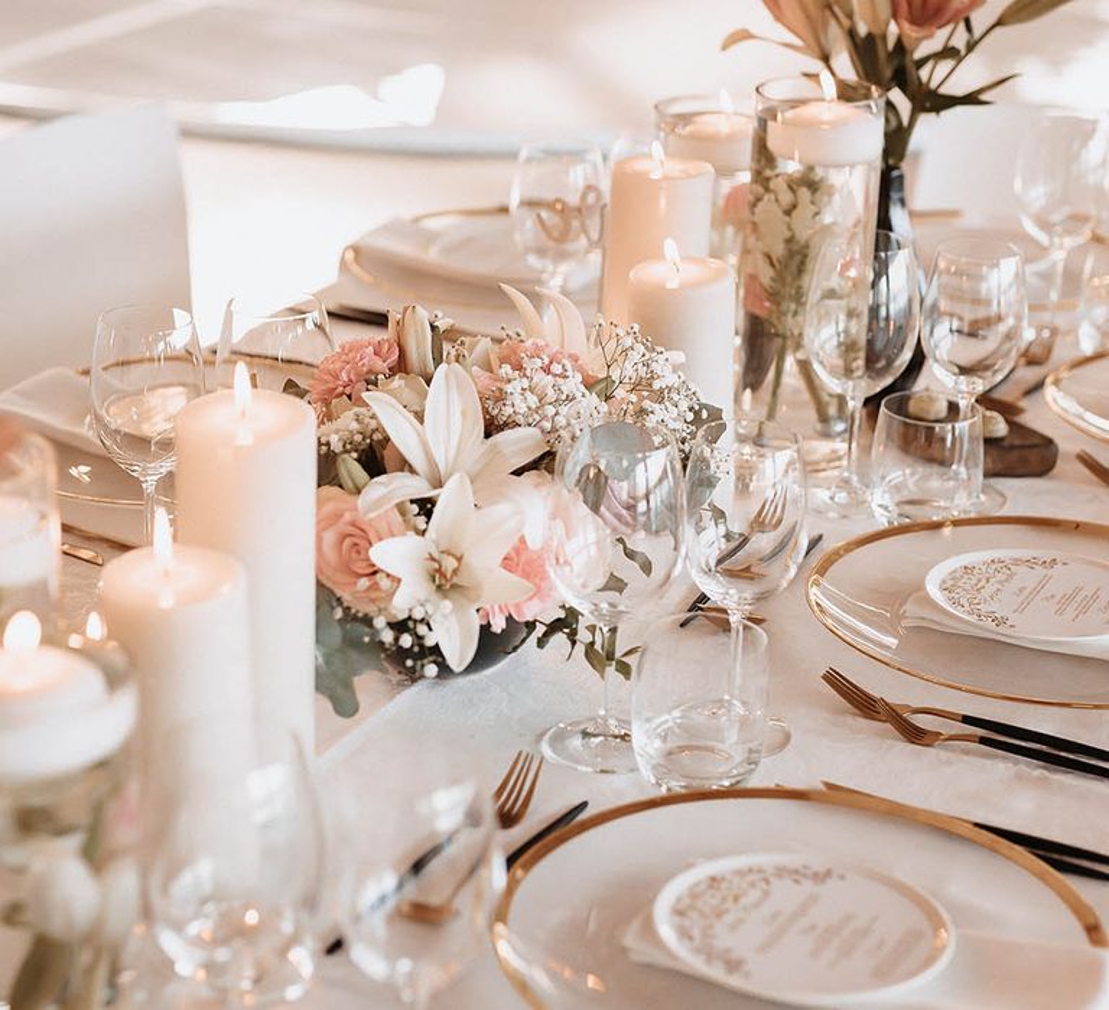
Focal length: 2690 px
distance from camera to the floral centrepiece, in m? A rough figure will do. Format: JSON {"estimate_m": 1.5}
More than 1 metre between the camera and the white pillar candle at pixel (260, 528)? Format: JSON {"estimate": true}
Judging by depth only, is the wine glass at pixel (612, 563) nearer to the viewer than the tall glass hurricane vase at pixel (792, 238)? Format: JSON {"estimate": true}
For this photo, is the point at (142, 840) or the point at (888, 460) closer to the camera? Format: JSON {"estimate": "point at (142, 840)"}
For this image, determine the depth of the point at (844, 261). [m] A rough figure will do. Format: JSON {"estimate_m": 1.8}
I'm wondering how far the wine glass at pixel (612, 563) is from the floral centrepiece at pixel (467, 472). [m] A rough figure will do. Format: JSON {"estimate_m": 0.1}
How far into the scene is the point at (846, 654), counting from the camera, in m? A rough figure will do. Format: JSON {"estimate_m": 1.6}
